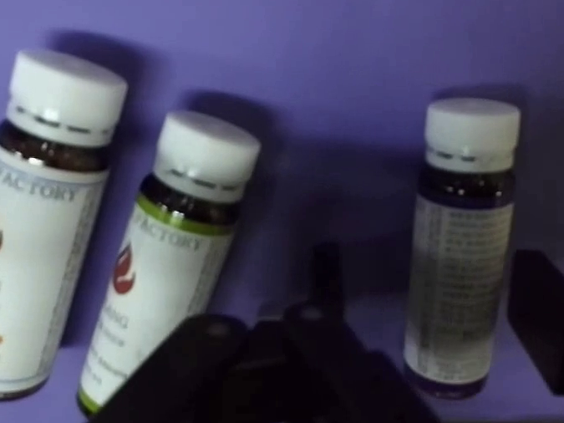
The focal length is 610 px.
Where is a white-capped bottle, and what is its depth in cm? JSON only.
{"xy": [180, 231], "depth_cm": 13.8}
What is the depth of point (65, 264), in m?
0.137
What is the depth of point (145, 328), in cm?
14.6
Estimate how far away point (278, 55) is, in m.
0.148
